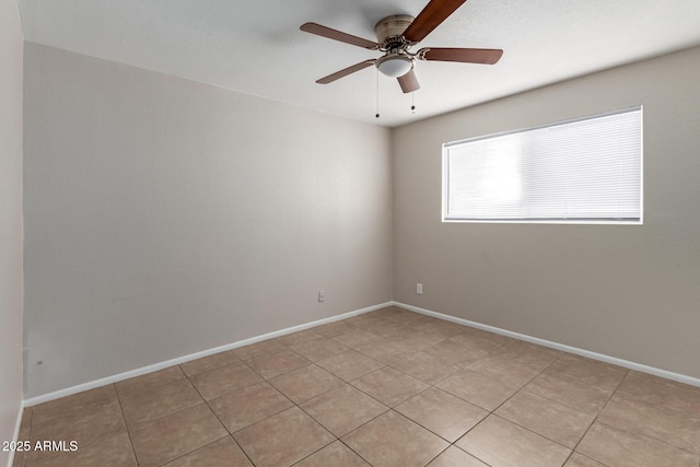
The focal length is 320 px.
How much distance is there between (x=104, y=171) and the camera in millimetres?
2428

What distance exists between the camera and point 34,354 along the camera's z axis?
2.18 metres

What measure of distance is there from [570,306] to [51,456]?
3818 millimetres

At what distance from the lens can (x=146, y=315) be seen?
2.62 meters

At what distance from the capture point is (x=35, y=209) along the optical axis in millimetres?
2180

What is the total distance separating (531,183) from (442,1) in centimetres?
237

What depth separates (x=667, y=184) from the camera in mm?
2457

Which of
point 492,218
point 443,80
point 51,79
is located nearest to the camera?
point 51,79

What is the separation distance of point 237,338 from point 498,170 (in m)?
3.22

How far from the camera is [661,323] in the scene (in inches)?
98.5

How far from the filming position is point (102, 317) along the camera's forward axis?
7.97ft

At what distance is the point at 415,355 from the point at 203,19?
2979mm

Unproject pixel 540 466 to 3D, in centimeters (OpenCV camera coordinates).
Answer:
(95, 116, 162)

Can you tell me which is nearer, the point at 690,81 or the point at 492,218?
the point at 690,81

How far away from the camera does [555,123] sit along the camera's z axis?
3027mm

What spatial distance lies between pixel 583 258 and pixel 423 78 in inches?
83.5

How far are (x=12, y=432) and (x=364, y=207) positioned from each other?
3475 millimetres

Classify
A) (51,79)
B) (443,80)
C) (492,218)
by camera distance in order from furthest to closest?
(492,218) → (443,80) → (51,79)

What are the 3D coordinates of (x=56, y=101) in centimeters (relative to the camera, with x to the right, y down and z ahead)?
(-202, -91, 224)

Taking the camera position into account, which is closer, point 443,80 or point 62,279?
point 62,279

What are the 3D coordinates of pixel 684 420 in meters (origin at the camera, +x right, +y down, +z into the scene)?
(2.03, 1.14, 1.97)

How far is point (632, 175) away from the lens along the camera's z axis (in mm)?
2654
